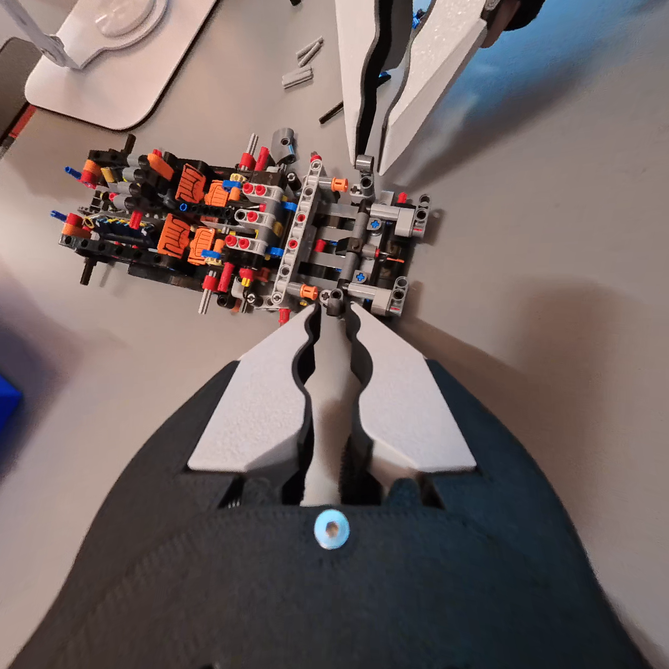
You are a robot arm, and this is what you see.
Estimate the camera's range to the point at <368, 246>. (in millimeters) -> 160
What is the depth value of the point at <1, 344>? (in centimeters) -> 22.4
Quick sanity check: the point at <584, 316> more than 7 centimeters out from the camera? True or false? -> True.
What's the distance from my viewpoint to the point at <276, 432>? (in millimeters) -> 70
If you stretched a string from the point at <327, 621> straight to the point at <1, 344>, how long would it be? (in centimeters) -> 32.4
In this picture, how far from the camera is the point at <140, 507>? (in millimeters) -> 56
